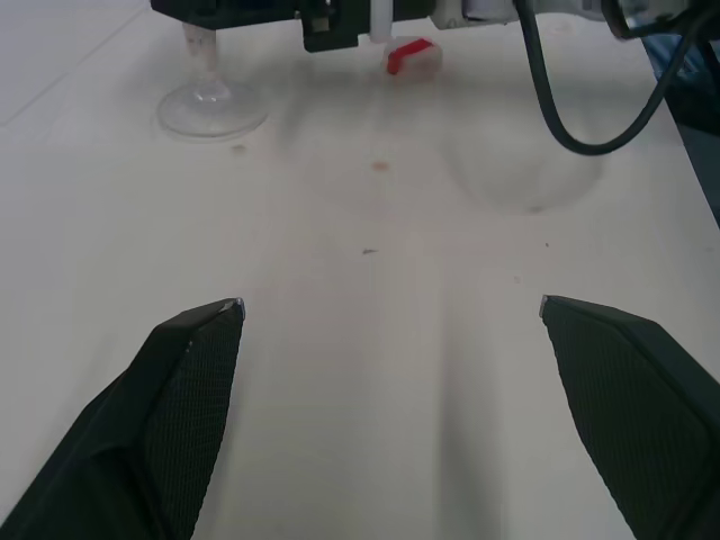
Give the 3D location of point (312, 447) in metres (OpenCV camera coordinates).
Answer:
(-0.017, 0.060, 0.150)

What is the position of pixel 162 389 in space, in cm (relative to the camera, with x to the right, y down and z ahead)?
(-2.9, 1.8, 6.4)

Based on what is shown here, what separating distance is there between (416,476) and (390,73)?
27.1 centimetres

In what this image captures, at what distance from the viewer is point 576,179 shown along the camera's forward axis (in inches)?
9.81

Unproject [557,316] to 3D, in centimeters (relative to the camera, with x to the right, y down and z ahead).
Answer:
(4.2, 1.0, 9.6)

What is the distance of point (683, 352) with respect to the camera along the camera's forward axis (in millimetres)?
69

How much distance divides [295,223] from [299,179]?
0.035m

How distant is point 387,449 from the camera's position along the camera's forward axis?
0.505ft

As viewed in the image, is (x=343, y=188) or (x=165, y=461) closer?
(x=165, y=461)

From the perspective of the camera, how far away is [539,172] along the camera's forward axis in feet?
0.833

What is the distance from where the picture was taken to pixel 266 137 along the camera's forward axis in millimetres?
268

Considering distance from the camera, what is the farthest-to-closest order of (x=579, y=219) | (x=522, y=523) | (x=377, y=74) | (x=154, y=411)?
(x=377, y=74) → (x=579, y=219) → (x=522, y=523) → (x=154, y=411)

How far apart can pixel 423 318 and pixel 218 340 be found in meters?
0.118

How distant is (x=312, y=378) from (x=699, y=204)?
23.3 cm

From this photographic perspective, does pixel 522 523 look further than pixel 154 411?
Yes

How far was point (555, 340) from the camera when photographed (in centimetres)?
9.7

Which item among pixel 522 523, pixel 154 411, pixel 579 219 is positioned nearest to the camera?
pixel 154 411

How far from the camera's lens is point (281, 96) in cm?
29.6

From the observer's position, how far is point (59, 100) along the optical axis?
289mm

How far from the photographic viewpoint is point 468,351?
18.0 cm

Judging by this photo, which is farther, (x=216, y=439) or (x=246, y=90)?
(x=246, y=90)

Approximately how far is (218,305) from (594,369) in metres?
0.074

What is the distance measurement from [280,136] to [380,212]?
0.088 metres
